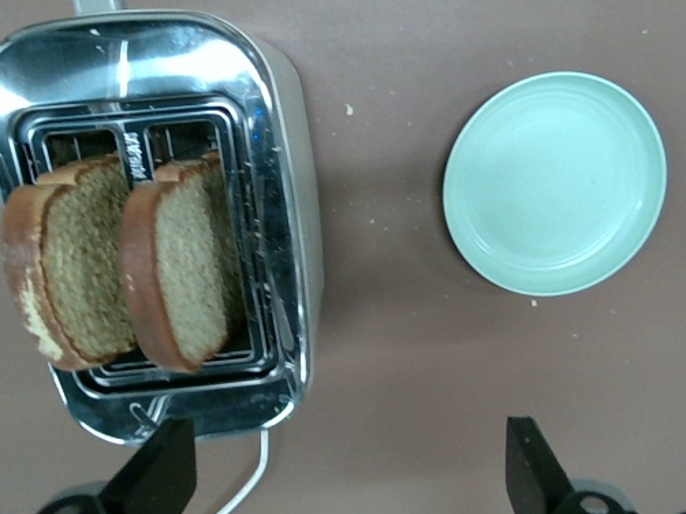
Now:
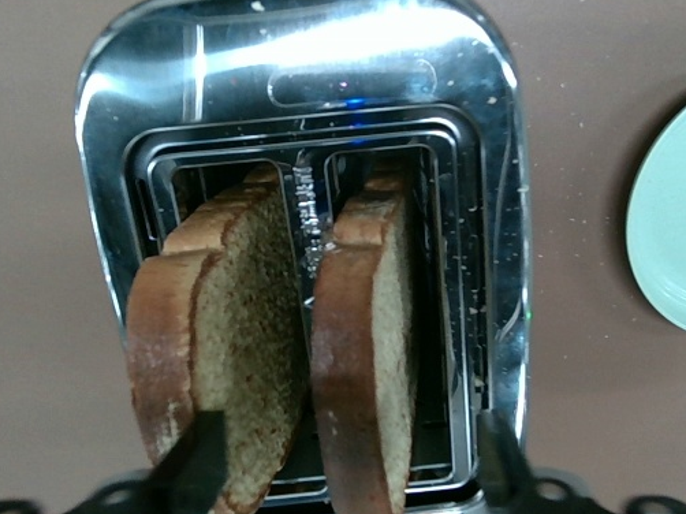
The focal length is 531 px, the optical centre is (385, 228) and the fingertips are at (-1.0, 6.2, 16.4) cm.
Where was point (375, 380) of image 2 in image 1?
[159, 258]
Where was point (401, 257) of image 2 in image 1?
[213, 200]
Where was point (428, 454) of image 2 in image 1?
[236, 343]
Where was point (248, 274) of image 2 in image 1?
[100, 206]
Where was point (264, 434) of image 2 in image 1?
[112, 318]
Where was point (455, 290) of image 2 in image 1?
[238, 217]
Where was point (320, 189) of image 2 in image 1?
[143, 148]
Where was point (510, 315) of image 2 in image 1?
[278, 235]
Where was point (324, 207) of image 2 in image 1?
[146, 160]
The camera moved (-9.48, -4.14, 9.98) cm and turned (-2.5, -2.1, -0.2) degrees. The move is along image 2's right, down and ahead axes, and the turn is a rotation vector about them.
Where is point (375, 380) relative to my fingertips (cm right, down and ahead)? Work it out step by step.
In image 1: (159, 258)
Lens distortion: small
Without the rotation = (159, 258) rotated by (2.5, 2.1, 0.2) degrees = (182, 234)
Parallax in x = 182 − 375 = -193 px
Pixels from centre = 182 − 385 = -203 px
Depth = (focal length × move right − pixels from centre × move ahead) / parallax = (531 × (-9.48) − (-203) × 9.98) / (-193) = (-5033.88 − (-2025.94)) / (-193) = -3007.94 / (-193) = 15.6 cm
Right of the camera = (x − centre x) × depth / focal length = (375 − 385) × 15.6 / 531 = -0.3 cm
Down from the camera = (y − centre y) × depth / focal length = (380 − 228) × 15.6 / 531 = 4.5 cm
From the fingertips = (right, down, depth) − fingertips = (-0.3, 4.5, 15.6) − (-1.0, 6.2, 16.4) = (0.7, -1.7, -0.8) cm
Between the fingers? no
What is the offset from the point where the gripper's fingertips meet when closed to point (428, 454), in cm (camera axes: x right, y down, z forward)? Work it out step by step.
In image 1: (236, 343)
Lens distortion: small
Without the rotation = (236, 343) rotated by (2.5, 2.1, 0.2) degrees = (258, 318)
Parallax in x = 258 − 428 = -170 px
Pixels from centre = 258 − 385 = -127 px
Depth = (focal length × move right − pixels from centre × move ahead) / parallax = (531 × (-9.48) − (-127) × 9.98) / (-170) = (-5033.88 − (-1267.46)) / (-170) = -3766.42 / (-170) = 22.2 cm
Right of the camera = (x − centre x) × depth / focal length = (428 − 385) × 22.2 / 531 = 1.8 cm
Down from the camera = (y − centre y) × depth / focal length = (454 − 228) × 22.2 / 531 = 9.4 cm
From the fingertips = (right, down, depth) − fingertips = (1.8, 9.4, 22.2) − (-1.0, 6.2, 16.4) = (2.8, 3.2, 5.8) cm
Between the fingers? no
